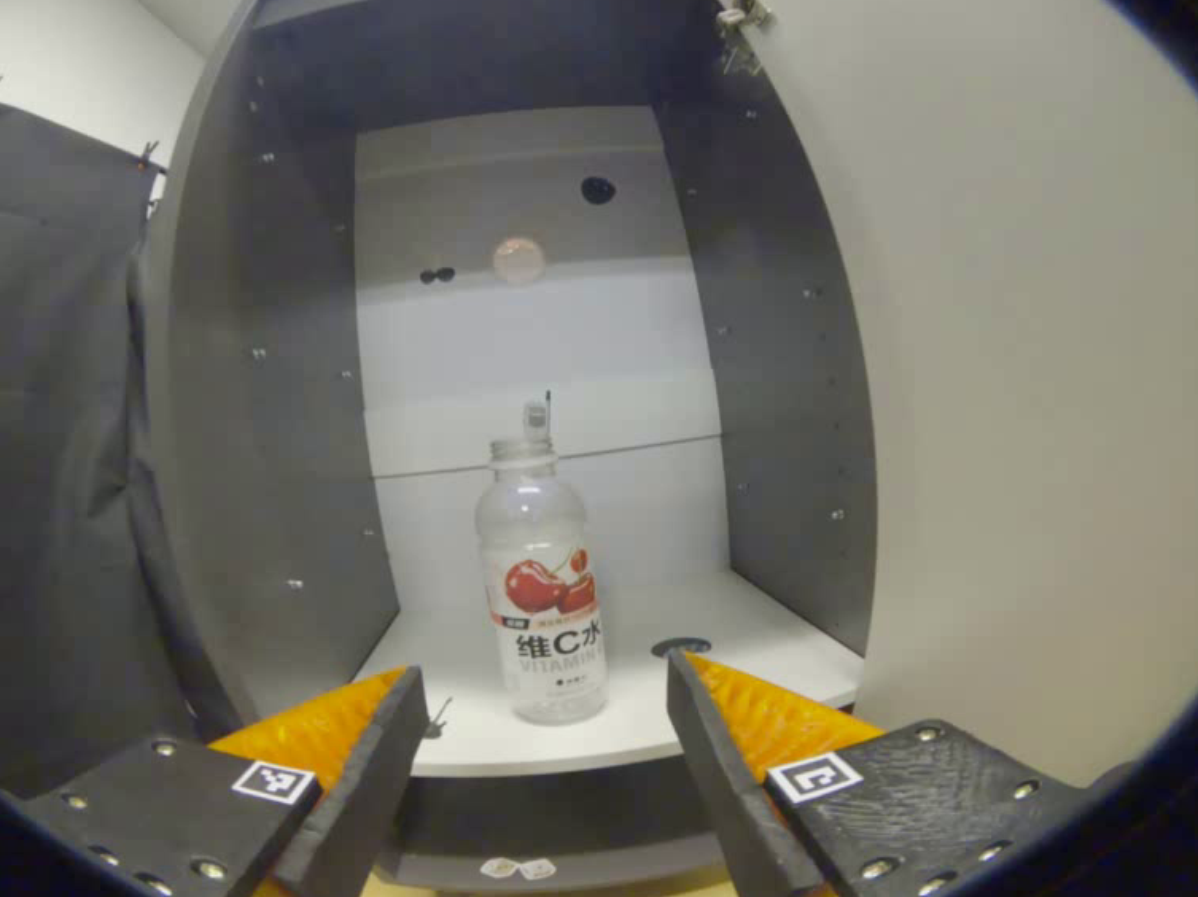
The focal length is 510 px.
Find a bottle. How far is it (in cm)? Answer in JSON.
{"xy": [543, 619], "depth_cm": 26.3}
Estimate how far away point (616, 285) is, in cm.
54.1
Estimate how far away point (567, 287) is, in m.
0.54
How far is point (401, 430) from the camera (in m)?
0.52
